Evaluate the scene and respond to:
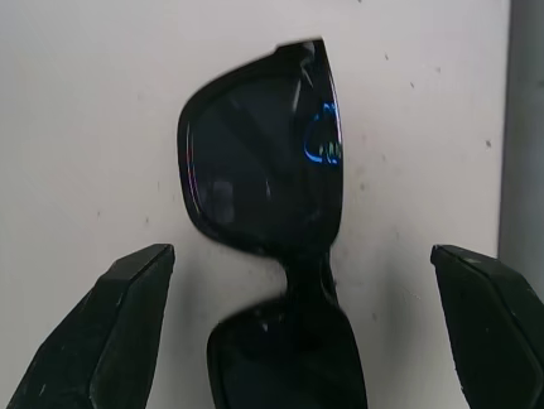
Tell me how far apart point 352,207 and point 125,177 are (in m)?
0.081

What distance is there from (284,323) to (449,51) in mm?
112

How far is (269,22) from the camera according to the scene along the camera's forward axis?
0.170 meters

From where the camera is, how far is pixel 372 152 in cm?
18.3

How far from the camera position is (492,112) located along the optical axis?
189 millimetres

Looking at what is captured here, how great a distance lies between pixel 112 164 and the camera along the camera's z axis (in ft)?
0.548

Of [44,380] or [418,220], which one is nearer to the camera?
[44,380]

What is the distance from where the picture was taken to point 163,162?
0.170 metres

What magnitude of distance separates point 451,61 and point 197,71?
90 millimetres

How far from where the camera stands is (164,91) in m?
0.167

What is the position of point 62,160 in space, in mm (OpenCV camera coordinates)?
(-69, -14, 164)

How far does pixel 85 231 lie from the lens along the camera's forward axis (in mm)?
168

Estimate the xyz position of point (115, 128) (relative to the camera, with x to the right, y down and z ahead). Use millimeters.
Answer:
(-51, -25, 166)

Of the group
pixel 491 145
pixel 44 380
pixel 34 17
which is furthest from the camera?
pixel 491 145

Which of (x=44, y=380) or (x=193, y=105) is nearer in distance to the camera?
(x=44, y=380)

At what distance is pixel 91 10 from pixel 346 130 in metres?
0.093

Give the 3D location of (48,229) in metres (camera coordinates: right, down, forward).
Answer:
(-0.075, 0.008, 0.166)

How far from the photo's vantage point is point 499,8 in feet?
0.603

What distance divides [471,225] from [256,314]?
8.8 cm

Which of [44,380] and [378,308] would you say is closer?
[44,380]

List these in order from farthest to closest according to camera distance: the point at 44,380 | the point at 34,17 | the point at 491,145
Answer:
the point at 491,145, the point at 34,17, the point at 44,380

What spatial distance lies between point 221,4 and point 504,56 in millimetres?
103

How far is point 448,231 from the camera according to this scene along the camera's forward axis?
0.630ft
